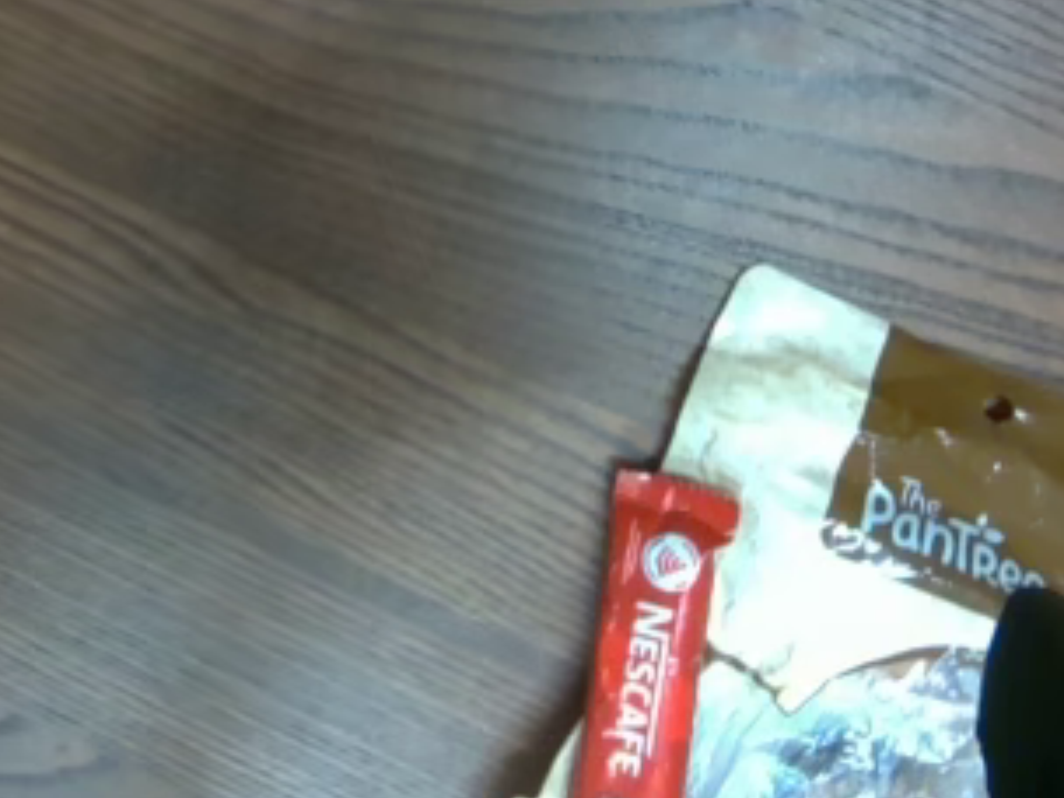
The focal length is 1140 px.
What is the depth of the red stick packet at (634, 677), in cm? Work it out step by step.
Physical size ≈ 2.6 cm
Endpoints: (596, 672), (693, 686)
Size in the image = sqrt((693 - 596)^2 + (686 - 672)^2) = 98 px
Distance from the camera = focal length * physical size / size in the image = 1140 * 2.6 / 98 = 30.2 cm
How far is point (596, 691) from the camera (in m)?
0.310
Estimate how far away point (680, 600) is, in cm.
30.4
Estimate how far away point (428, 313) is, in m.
0.324
